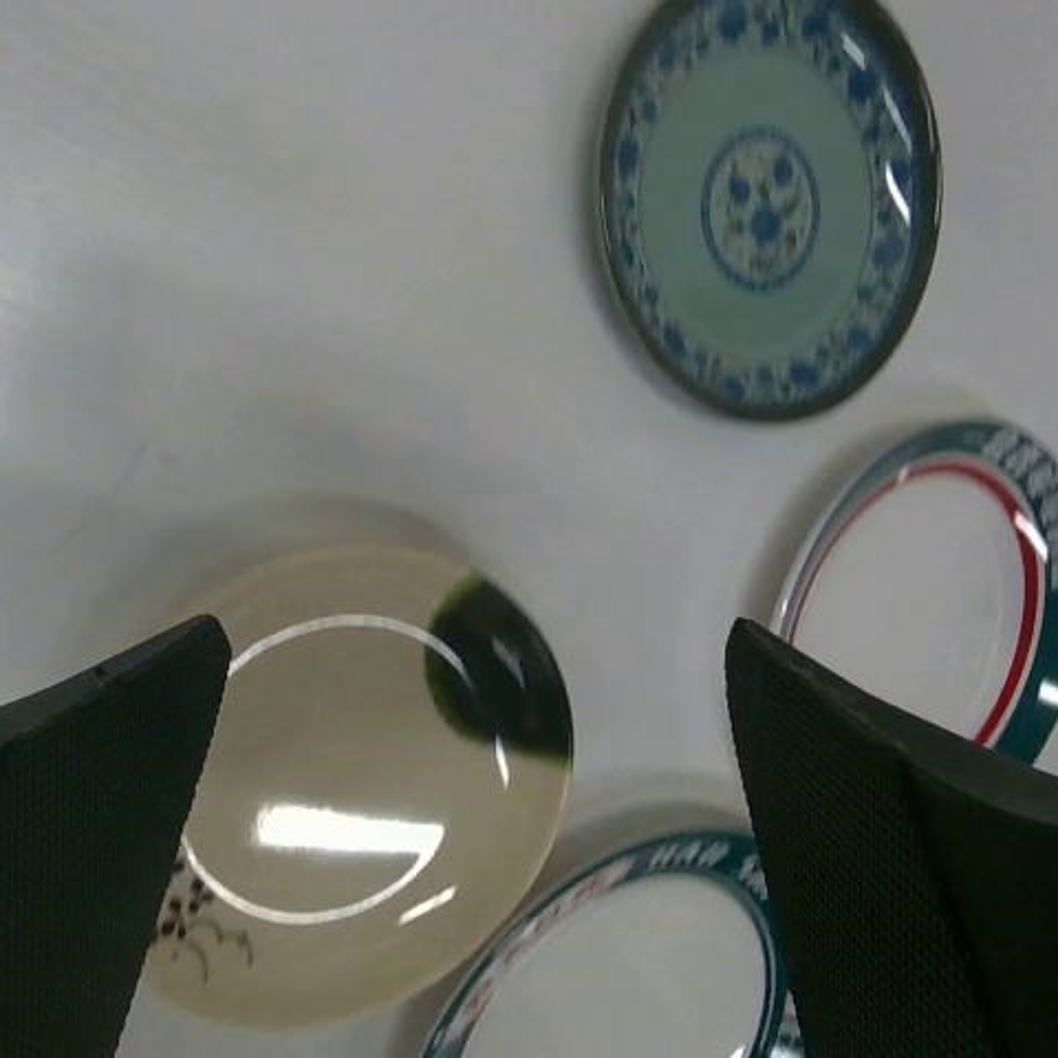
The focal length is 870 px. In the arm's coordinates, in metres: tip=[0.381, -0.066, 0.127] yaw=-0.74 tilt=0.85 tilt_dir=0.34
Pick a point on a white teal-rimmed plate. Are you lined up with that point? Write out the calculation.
White teal-rimmed plate: at (937, 583)
Spot straight below the gripper: (298, 539)
Gap right in the image: about 0.274 m
Gap up in the image: about -0.038 m
Image right, in the arm's axes = (cos(yaw), sin(yaw)) = (cos(-0.74), sin(-0.74)) = (0.738, -0.674)
Image up, in the arm's axes = (-sin(yaw), cos(yaw)) = (0.674, 0.738)
Move = gap right * image right + gap up * image up = 0.274 * (0.738, -0.674) + (-0.038) * (0.674, 0.738) = (0.177, -0.213) m
Goal = tip + move = (0.381, -0.066) + (0.177, -0.213) = (0.558, -0.279) m
Distance to move = sqrt(0.177^2 + (-0.213)^2) = 0.277 m
Lined up (within 0.02 m)? 0.277 >= 0.02, so no
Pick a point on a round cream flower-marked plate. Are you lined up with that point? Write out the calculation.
Round cream flower-marked plate: at (380, 803)
Spot straight below the gripper: (298, 539)
Gap right in the image: about 0.022 m
Gap up in the image: about -0.085 m
Image right, in the arm's axes = (cos(yaw), sin(yaw)) = (cos(-0.74), sin(-0.74)) = (0.738, -0.674)
Image up, in the arm's axes = (-sin(yaw), cos(yaw)) = (0.674, 0.738)
Move = gap right * image right + gap up * image up = 0.022 * (0.738, -0.674) + (-0.085) * (0.674, 0.738) = (-0.041, -0.078) m
Goal = tip + move = (0.381, -0.066) + (-0.041, -0.078) = (0.340, -0.144) m
Distance to move = sqrt((-0.041)^2 + (-0.078)^2) = 0.088 m
Lined up (within 0.02 m)? 0.088 >= 0.02, so no
